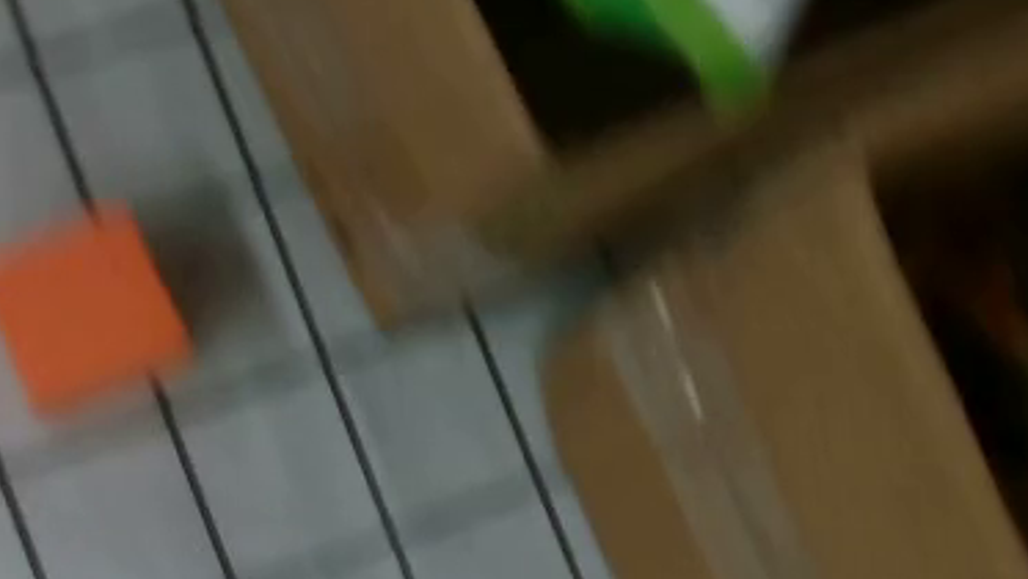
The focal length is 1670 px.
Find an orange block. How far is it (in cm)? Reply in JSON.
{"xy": [78, 301], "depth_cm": 36.6}
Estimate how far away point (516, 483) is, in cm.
40.9
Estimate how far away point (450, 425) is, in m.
0.408
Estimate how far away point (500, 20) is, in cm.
41.5
